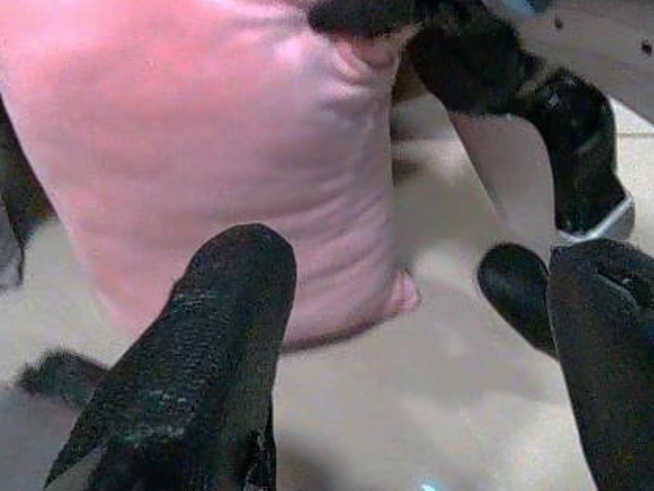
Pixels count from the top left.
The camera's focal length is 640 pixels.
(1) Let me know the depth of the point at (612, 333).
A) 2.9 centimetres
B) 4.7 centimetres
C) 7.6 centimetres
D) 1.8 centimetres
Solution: C)
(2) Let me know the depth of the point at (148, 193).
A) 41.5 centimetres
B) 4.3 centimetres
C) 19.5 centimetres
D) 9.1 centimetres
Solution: A)
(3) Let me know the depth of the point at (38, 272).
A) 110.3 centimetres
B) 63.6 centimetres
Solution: B)
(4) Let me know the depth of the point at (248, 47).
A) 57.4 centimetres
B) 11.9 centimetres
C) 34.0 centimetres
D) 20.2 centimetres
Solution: C)
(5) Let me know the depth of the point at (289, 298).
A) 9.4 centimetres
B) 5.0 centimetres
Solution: A)
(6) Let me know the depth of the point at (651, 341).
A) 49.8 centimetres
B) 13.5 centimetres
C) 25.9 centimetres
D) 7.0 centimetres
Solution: D)
